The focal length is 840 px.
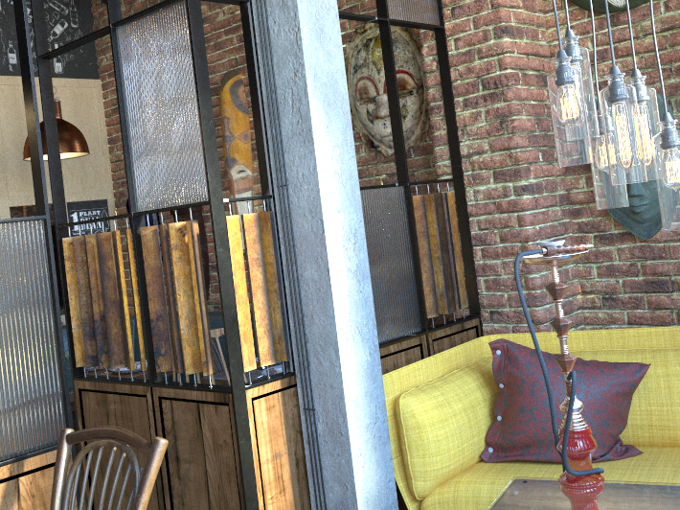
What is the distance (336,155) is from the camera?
2.73 m

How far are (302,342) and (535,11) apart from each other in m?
1.87

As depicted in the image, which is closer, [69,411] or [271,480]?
[69,411]

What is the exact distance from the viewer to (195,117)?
265 centimetres

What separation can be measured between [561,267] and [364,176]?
49.3 inches

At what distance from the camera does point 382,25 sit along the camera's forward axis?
336 centimetres

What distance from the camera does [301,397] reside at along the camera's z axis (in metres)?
2.83

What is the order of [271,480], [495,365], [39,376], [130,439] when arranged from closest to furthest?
[130,439]
[39,376]
[271,480]
[495,365]

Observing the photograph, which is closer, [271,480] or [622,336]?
[271,480]

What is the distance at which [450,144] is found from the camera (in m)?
3.68

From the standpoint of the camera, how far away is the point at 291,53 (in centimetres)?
268

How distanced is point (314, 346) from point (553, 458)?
94cm

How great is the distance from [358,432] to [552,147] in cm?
165

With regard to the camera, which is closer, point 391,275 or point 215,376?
point 391,275

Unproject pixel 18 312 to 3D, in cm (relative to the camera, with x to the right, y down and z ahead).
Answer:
(-82, 15, 215)

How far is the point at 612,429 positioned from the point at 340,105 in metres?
1.47

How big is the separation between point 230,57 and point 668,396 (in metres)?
3.23

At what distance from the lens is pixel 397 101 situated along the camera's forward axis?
3.35 m

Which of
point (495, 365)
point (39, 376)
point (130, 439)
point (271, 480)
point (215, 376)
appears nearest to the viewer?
point (130, 439)

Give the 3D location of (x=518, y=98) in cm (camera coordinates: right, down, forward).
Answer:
(74, -65, 349)

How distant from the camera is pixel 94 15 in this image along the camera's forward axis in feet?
19.7

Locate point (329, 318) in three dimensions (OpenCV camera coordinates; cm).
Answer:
(-3, 20, 270)

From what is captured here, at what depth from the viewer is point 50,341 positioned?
7.26 feet
